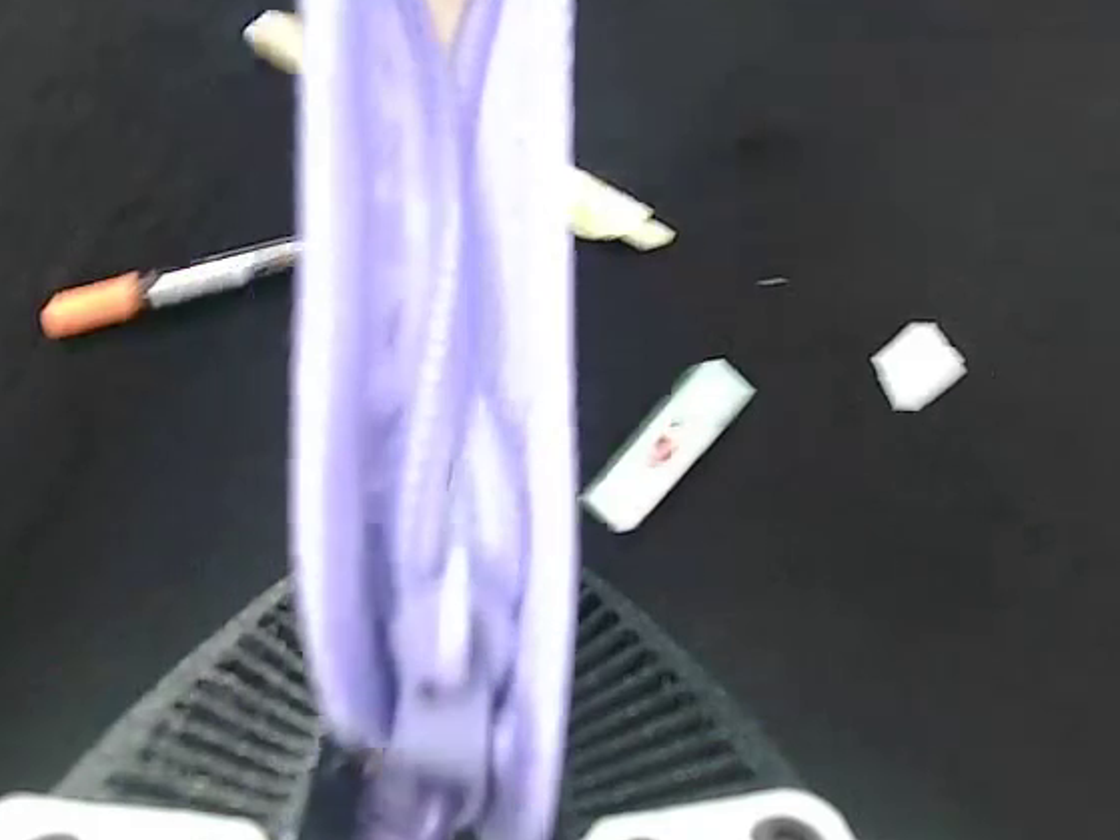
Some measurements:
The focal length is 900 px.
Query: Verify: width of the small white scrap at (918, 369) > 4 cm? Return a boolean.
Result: false
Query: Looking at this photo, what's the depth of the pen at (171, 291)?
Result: 28.5 cm
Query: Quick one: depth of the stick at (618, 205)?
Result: 29.9 cm
